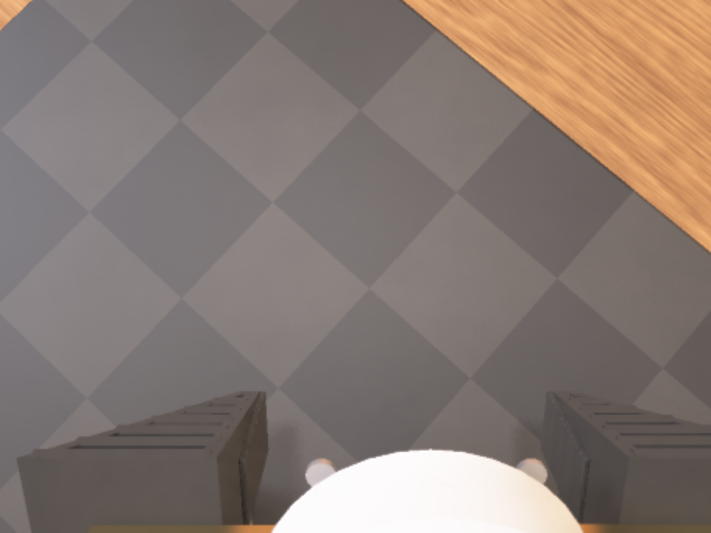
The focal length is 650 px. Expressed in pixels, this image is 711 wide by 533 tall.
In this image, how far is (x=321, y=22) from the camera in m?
0.234

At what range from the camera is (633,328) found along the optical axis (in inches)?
8.31

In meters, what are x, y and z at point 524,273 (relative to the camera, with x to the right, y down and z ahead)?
(0.056, 0.002, 0.216)

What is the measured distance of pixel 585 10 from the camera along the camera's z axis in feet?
3.389

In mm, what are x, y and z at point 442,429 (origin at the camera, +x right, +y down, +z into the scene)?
(28, 52, 207)

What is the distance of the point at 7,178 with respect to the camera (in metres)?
0.227

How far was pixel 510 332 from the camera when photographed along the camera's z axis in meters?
0.212

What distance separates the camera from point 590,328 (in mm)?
212

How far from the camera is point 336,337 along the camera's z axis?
21.4cm

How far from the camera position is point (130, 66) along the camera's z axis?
0.233 m

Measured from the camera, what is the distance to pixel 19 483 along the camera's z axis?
0.209m
